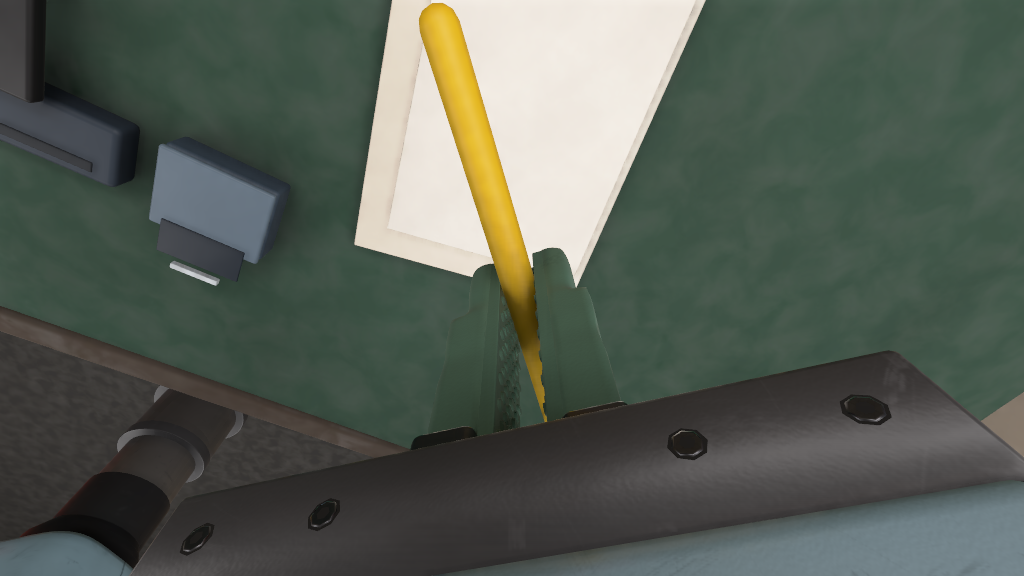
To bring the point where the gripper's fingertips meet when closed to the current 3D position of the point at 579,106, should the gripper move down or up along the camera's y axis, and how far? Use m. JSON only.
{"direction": "up", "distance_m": 0.157}

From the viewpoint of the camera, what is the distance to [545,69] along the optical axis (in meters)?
0.378

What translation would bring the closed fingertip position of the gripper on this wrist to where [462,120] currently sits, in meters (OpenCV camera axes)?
(-0.017, -0.040, -0.039)

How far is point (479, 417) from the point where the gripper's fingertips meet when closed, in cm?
7.0

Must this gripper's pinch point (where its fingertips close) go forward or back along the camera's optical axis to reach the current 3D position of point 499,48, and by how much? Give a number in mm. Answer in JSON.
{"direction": "forward", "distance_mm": 218}

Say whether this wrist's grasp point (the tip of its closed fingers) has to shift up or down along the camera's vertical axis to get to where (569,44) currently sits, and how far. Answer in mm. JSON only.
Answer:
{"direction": "up", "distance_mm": 198}

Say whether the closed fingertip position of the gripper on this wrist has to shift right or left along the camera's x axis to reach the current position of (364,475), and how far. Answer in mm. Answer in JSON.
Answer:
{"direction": "left", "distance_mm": 26}

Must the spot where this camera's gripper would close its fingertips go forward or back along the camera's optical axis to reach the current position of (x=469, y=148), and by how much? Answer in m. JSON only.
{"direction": "back", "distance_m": 0.037}

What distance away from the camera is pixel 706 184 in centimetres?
44.1

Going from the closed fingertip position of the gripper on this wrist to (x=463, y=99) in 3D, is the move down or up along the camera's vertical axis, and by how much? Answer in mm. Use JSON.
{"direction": "up", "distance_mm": 45}

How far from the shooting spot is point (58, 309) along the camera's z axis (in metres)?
0.514

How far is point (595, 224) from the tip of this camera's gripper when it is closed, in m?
0.312

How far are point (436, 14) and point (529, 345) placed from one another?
90mm

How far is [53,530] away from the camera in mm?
508

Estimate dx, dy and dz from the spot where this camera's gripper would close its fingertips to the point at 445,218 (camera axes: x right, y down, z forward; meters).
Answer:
(-0.070, -0.067, 0.292)

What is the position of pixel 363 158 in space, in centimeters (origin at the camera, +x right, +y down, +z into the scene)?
(-14.2, -12.4, 42.8)

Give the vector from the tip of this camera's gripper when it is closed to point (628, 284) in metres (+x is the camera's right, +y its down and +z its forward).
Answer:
(0.125, -0.002, 0.345)

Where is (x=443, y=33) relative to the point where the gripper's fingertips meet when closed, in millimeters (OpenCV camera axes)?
(-21, -58, -46)
